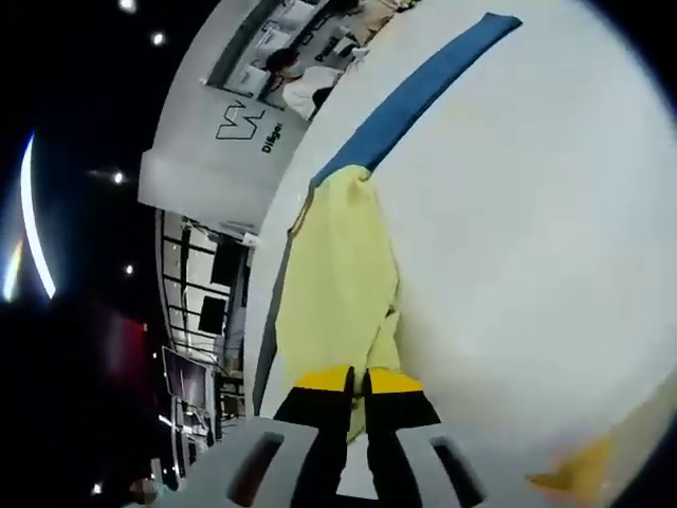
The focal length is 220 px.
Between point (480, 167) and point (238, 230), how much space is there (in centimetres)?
291.5

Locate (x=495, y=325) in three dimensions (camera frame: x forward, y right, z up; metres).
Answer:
(0.095, 0.075, -0.032)

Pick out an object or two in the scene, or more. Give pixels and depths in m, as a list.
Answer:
- blue strip (407, 90): 0.229 m

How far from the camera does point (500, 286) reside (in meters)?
0.099

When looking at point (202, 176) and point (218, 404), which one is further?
point (202, 176)

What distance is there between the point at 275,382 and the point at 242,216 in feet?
9.071

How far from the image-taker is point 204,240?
333.8 centimetres

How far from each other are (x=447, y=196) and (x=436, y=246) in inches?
1.52

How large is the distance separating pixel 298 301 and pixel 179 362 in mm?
821

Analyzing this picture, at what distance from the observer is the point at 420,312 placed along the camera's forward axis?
0.143m

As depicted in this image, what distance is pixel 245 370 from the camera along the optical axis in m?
0.680

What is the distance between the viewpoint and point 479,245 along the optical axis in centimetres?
11.6

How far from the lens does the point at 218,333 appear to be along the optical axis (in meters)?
2.522

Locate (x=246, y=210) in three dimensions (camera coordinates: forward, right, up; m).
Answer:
(2.645, -1.358, 0.705)

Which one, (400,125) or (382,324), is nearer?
(382,324)

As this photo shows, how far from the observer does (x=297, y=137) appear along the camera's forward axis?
2345 millimetres

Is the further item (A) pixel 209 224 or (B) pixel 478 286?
(A) pixel 209 224

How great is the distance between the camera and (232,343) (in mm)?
2496
